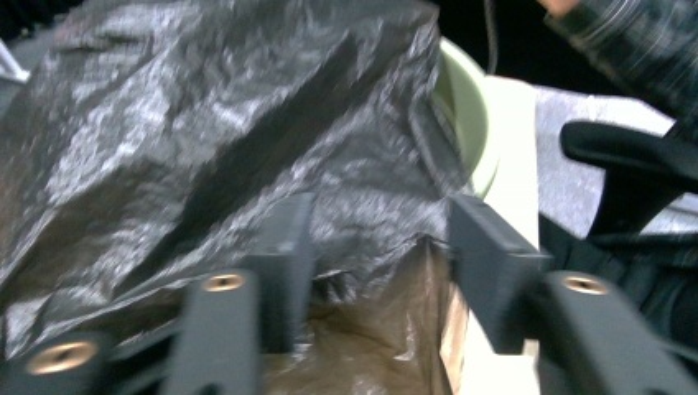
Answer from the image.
(1) Say the depth of the spot at pixel (588, 255).
A) 17.4 cm
B) 47.8 cm
C) 28.9 cm
D) 79.2 cm
Solution: B)
(2) What depth does the camera see the spot at pixel (662, 270) at?
A) 42.5 cm
B) 70.2 cm
Solution: A)
(3) Could you estimate how far the spot at pixel (443, 48) is from the camera?
A) 10.0 cm
B) 47.5 cm
C) 21.8 cm
Solution: C)
(4) In three-dimensional space, how far apart are the spot at pixel (316, 112) and the spot at pixel (219, 323)?
A) 13.7 cm
B) 9.3 cm
C) 6.4 cm
Solution: A)
